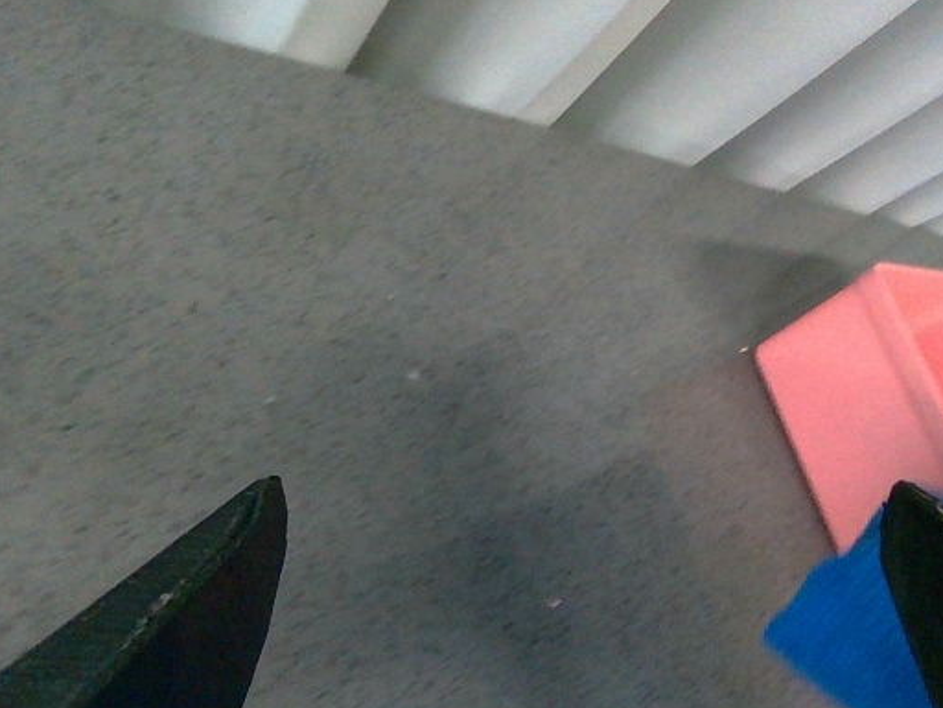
**Question:** how far in front of the tool tip is the salmon-pink rectangular plastic bin at (914, 377), along the approach
(in cm) Tell me briefly.
**Answer:** Still 29.4 cm.

**Question:** Left or right: where is the salmon-pink rectangular plastic bin at (914, 377) relative to the jaws? Tell me briefly.
**Answer:** From what I can see, right.

